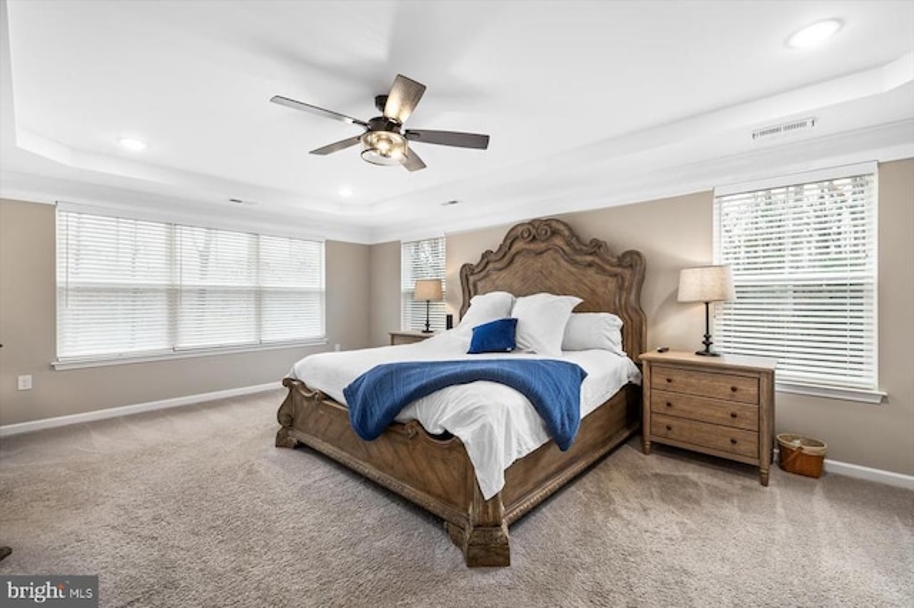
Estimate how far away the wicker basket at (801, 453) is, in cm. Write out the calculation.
Edge pixels: (777, 452), (827, 452)
Actual size ≈ 33.3 cm
Size in pixels = 827 − 777 = 50 px
Focal length ≈ 400 px
Distance = focal length × actual size ÷ size in pixels = 400 × 33.3 ÷ 50 = 266.4 cm
